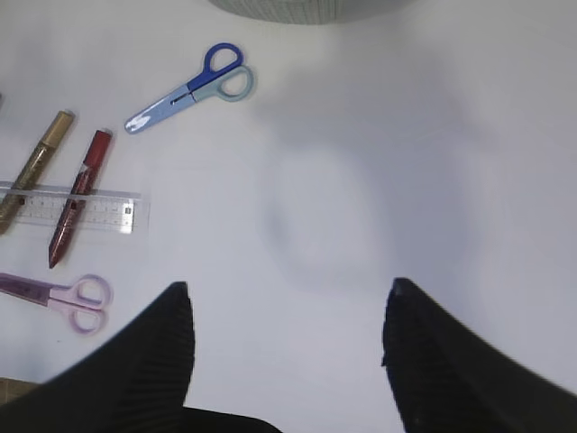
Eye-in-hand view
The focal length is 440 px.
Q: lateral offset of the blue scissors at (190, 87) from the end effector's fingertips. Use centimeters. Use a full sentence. To line the gripper up with the blue scissors at (190, 87), it needs to move 7.8 centimetres to the left.
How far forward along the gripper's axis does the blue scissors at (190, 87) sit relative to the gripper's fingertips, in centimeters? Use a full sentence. Looking down the gripper's axis, the fingertips are behind the blue scissors at (190, 87) by 29.6 centimetres.
